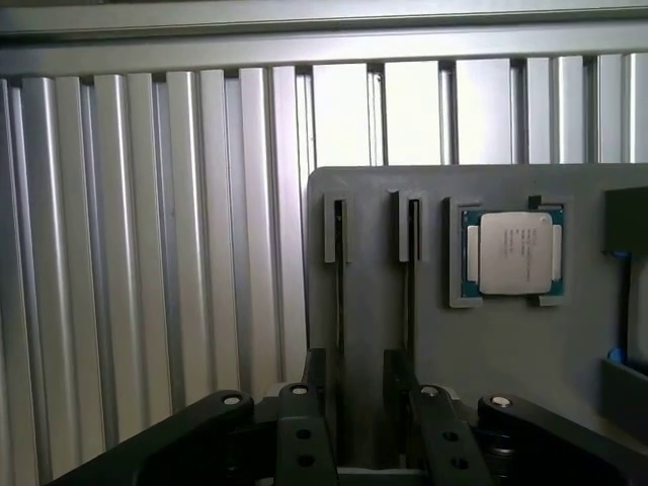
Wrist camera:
Q1. The ribbed aluminium table near (153, 253) to the long thin ram stick near (340, 304), how far in cm? Number only.
A1. 11.0

Q2. Please tell me the depth of the ribbed aluminium table near (153, 253) as seen from the camera. [cm] Number only.
A2. 22.6

Q3. So how far is point (180, 296) from the flat grey holder near (506, 354) in cm? Number only.
A3. 18.5

Q4. What is the distance between the camera and the long thin ram stick near (340, 304) in cm? Number only.
A4. 21.7

Q5. Where along the depth axis is the flat grey holder near (506, 354), counting from the camera in cm? Number only.
A5. 21.9

Q6. Estimate the real-world distance between point (238, 113) and point (67, 138). [cm] Number only.
A6. 9.7

